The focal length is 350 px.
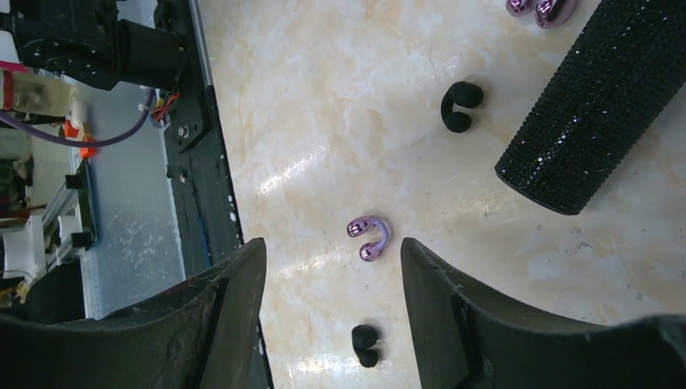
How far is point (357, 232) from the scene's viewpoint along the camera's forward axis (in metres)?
0.229

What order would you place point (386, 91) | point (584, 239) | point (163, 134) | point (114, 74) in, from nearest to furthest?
point (584, 239) < point (386, 91) < point (114, 74) < point (163, 134)

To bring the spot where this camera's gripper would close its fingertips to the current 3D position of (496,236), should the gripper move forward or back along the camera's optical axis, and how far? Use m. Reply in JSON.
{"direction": "forward", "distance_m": 0.035}

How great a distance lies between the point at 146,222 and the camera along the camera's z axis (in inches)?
18.94

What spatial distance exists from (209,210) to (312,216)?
0.520 ft

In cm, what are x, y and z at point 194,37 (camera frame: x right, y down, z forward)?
(-16.7, -17.8, 38.9)

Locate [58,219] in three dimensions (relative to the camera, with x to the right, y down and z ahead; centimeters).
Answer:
(-62.1, 4.8, 75.4)

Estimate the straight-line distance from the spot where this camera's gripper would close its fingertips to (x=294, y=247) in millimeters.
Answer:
147

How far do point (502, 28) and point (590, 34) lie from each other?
0.057 m

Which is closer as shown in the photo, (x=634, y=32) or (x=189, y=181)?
(x=634, y=32)

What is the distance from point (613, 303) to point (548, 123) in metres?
0.085

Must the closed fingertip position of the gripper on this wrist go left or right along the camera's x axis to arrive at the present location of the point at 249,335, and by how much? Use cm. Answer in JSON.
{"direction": "left", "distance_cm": 2.8}

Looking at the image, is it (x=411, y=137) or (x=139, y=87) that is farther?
(x=139, y=87)

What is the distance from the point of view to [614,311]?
0.495ft

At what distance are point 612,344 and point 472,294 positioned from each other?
1.88 inches

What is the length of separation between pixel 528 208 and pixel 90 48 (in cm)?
36.8

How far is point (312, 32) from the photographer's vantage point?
0.887ft

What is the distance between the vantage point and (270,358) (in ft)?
1.027

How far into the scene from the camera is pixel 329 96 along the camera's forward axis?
0.852ft

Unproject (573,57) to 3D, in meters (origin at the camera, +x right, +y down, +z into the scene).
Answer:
(0.089, -0.054, 0.134)

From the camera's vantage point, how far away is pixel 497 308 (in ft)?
0.251

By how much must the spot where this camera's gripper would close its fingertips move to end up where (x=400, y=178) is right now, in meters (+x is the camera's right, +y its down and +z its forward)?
(0.040, -0.032, 0.072)

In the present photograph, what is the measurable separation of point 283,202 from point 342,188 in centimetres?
6.8

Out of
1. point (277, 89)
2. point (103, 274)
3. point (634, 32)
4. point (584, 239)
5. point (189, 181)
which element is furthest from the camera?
point (103, 274)

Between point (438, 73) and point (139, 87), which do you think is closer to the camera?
point (438, 73)

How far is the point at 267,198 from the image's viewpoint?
313 mm

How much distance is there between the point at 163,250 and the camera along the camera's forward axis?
44.6 centimetres
